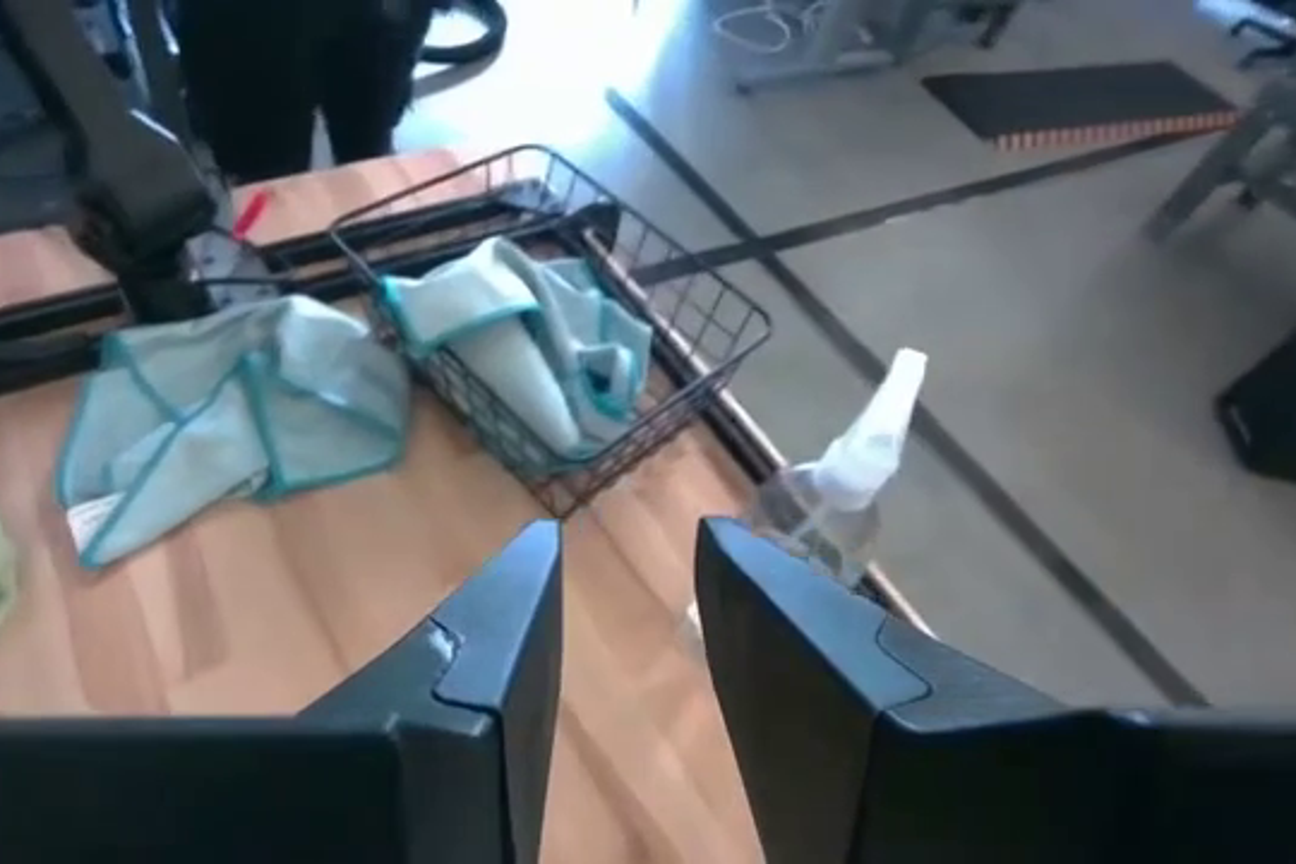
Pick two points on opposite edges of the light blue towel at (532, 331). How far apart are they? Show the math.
Physical span ≈ 17.9 cm
Edge pixels: (443, 267), (637, 408)
Span in pixels = √((637 - 443)² + (408 - 267)²) = 240 px
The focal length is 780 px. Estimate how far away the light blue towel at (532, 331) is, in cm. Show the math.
Distance from the camera = focal length × physical span / span in pixels = 780 × 17.9 / 240 = 58.2 cm
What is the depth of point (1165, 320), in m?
2.30
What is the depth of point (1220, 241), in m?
2.60
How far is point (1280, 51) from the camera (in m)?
3.63
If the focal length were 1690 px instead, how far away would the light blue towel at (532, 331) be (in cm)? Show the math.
Distance from the camera = focal length × physical span / span in pixels = 1690 × 17.9 / 240 = 126.0 cm
